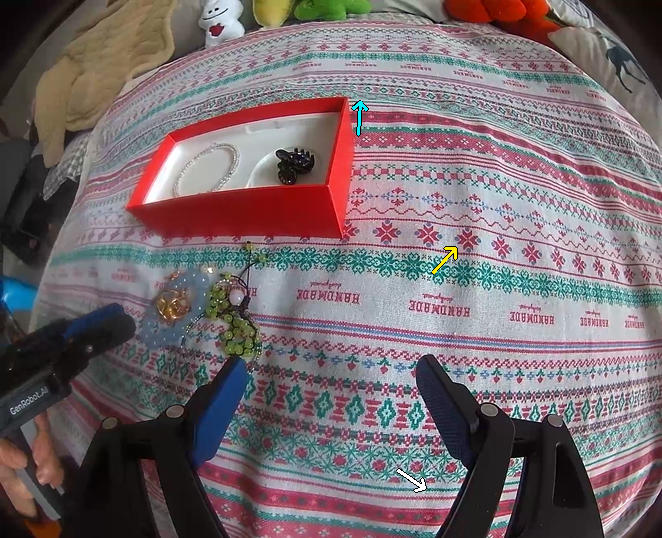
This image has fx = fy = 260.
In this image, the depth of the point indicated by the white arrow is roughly 11.0 cm.
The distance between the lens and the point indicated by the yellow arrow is 15.7 cm.
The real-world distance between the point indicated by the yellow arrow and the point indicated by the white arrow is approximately 15.6 cm.
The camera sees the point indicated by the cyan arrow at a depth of 19.9 cm.
